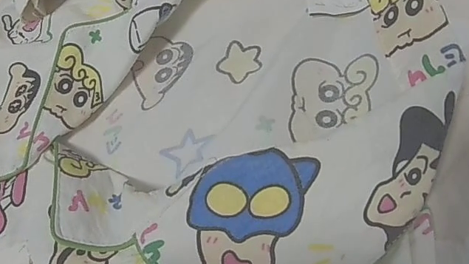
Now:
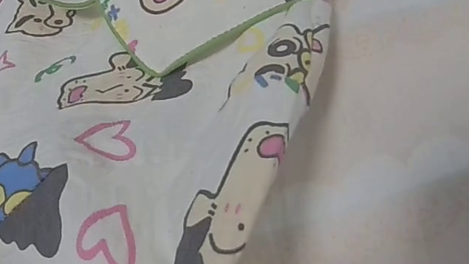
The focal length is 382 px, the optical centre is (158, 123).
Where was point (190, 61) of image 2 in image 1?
out of view
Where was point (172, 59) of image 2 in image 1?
out of view
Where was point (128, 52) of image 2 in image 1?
out of view
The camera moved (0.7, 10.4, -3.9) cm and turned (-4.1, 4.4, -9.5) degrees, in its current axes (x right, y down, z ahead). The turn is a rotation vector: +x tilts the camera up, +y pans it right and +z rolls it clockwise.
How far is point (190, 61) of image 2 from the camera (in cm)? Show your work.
Same point in image 1: out of view, so can't triangulate
Depth: about 17.6 cm
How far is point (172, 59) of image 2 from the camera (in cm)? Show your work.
Same point in image 1: out of view, so can't triangulate
Depth: about 17.6 cm
